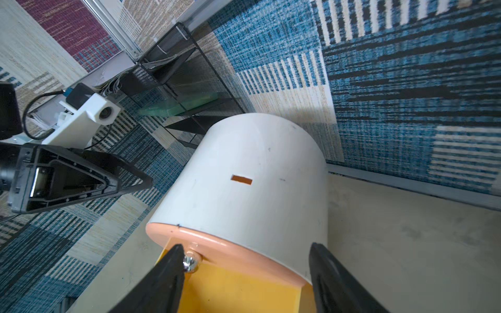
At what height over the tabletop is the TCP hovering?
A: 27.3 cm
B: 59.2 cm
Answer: A
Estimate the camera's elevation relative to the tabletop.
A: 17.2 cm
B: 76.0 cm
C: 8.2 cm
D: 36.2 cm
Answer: D
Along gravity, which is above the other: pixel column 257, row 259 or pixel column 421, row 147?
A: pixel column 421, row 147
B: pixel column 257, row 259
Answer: B
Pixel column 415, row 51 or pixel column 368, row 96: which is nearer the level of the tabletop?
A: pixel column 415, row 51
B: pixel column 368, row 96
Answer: B
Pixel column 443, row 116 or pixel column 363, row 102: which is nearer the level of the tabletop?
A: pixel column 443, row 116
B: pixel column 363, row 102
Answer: A
